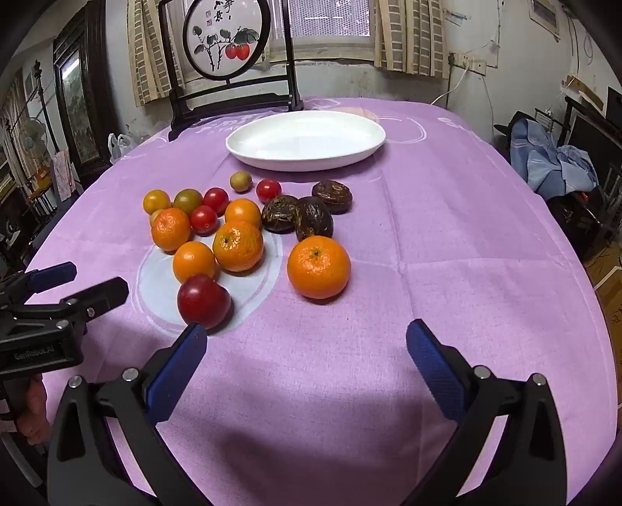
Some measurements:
Input: Tell me how far into the scene the spot at pixel 343,348 sits, measured from the camera. Reply in plain English.
Output: It's 14.7 centimeters away.
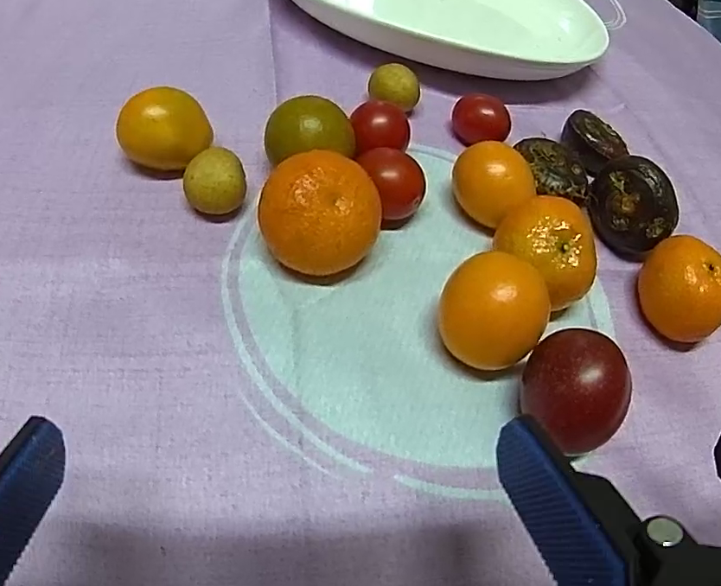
Input: Tell me how far into the scene the spot at pixel 605,200 sits, measured from the camera. Reply in plain English.
Output: It's 22.6 centimeters away.
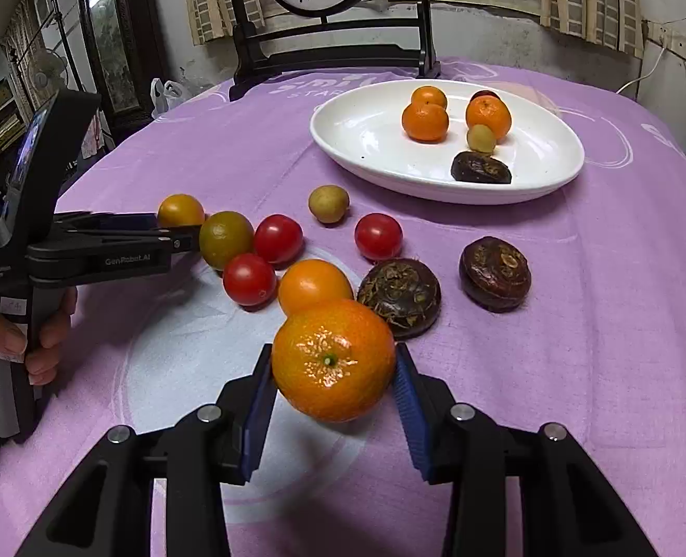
Input: Tell me how far into the scene the spot at pixel 159,168 sits, measured from the camera. Reply in plain English.
Output: It's 32.9 centimeters away.
